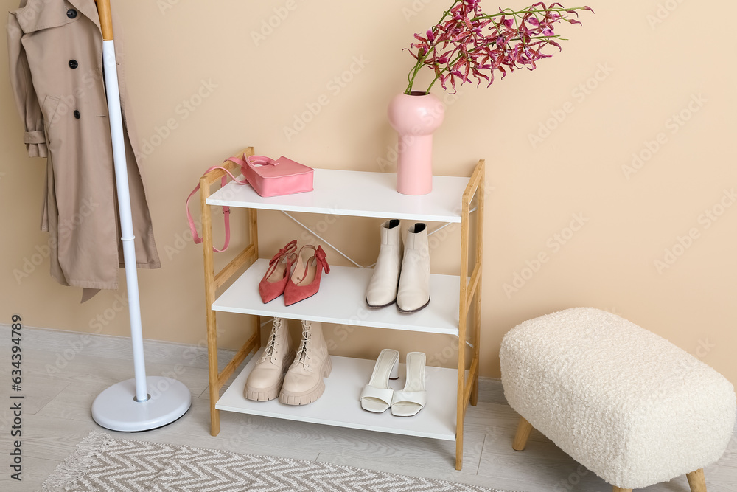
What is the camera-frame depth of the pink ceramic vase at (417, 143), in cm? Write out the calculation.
Edge pixels: (415, 91), (415, 195)
Physical size across the line of sight: about 28.5 cm
Apparent size = 195 - 91 = 104 px
Focal length: about 670 px
Depth = focal length * physical size / apparent size = 670 * 28.5 / 104 = 183.6 cm
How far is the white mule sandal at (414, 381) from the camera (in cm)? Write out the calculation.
Edge pixels: (422, 352), (405, 416)
Physical size across the line of sight: about 20.3 cm
Apparent size = sqrt((422 - 405)^2 + (416 - 352)^2) = 66 px
Depth = focal length * physical size / apparent size = 670 * 20.3 / 66 = 206.1 cm
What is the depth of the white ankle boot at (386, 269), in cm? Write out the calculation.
Edge pixels: (391, 219), (379, 308)
Physical size across the line of sight: about 26.5 cm
Apparent size = sqrt((391 - 379)^2 + (308 - 219)^2) = 90 px
Depth = focal length * physical size / apparent size = 670 * 26.5 / 90 = 197.3 cm
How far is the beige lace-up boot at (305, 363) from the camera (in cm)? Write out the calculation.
Edge pixels: (320, 322), (294, 405)
Physical size across the line of sight: about 26.9 cm
Apparent size = sqrt((320 - 294)^2 + (405 - 322)^2) = 87 px
Depth = focal length * physical size / apparent size = 670 * 26.9 / 87 = 207.2 cm
